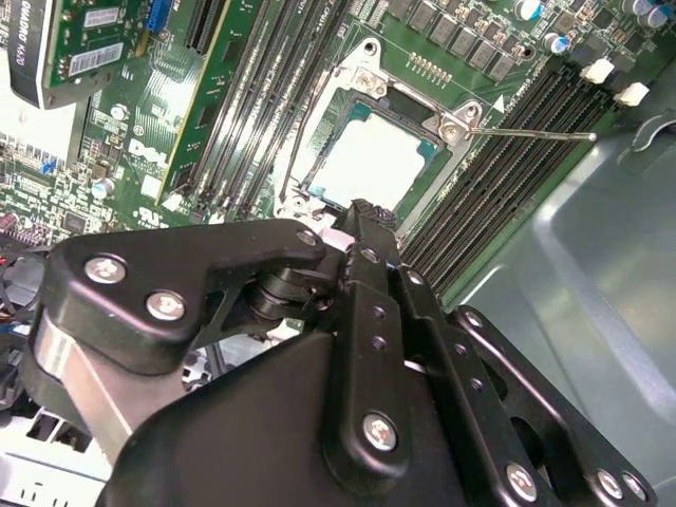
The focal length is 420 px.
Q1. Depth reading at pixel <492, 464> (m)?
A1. 0.066 meters

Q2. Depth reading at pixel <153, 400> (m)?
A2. 0.064 meters

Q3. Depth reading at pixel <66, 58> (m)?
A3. 0.130 meters

